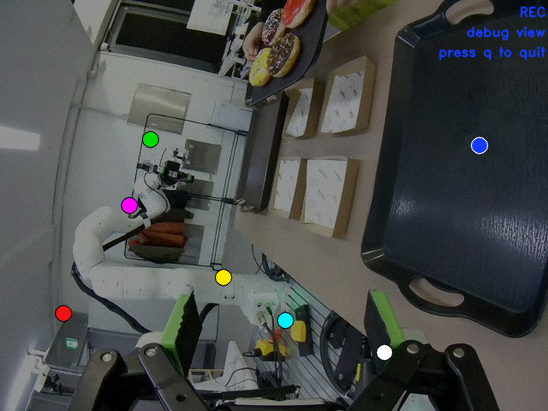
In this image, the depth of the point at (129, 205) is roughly 3.747 m.
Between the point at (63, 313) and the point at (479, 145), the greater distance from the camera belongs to the point at (63, 313).
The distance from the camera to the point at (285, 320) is 0.976 m.
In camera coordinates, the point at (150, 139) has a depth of 3.728 m.
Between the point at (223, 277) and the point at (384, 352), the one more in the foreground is the point at (384, 352).
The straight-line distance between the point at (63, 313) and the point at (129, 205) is 1.838 m.
